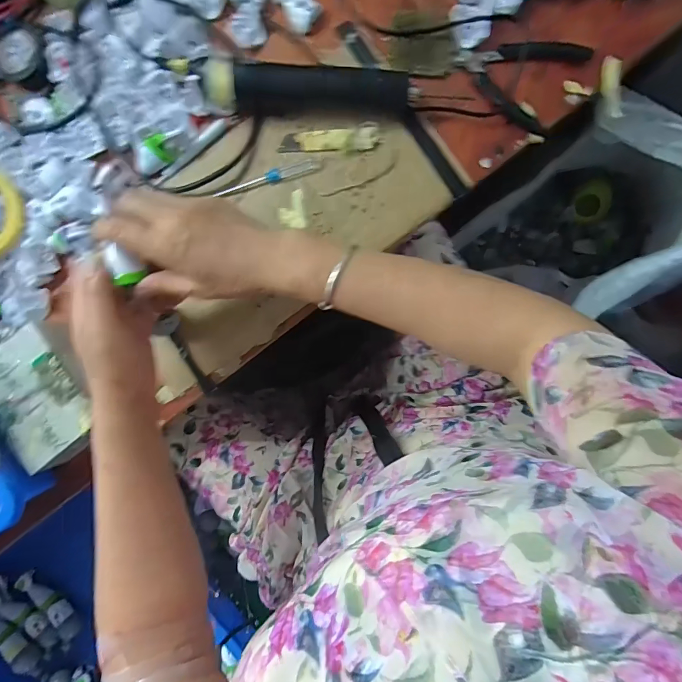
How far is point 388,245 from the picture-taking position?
1.318ft

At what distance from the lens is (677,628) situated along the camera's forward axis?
0.12m

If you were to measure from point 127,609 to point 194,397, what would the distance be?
19.3 cm

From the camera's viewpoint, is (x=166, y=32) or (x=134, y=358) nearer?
(x=134, y=358)

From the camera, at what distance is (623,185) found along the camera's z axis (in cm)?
72.7

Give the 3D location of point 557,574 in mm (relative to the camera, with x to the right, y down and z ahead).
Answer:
(82, 89, 154)

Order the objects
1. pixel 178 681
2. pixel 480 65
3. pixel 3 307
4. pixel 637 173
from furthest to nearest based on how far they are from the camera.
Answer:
pixel 637 173
pixel 3 307
pixel 480 65
pixel 178 681

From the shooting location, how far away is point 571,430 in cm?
21.4

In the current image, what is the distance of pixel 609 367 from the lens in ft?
0.74

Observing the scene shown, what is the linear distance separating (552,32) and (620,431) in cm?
37.4

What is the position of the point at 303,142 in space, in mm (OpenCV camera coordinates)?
(-37, -199, 407)

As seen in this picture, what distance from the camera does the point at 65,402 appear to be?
391 millimetres

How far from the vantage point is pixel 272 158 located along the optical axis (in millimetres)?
414

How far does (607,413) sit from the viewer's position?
0.20m

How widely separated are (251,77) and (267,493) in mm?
442

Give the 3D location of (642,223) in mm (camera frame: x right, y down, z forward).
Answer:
(538, -209, 723)

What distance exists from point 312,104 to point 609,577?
0.44 m

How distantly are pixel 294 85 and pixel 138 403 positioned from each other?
13.13 inches

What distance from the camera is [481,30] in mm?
380

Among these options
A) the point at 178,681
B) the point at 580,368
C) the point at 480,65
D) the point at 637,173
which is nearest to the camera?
the point at 580,368

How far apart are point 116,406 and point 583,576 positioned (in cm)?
31.7

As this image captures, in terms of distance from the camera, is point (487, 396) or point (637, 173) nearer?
point (487, 396)
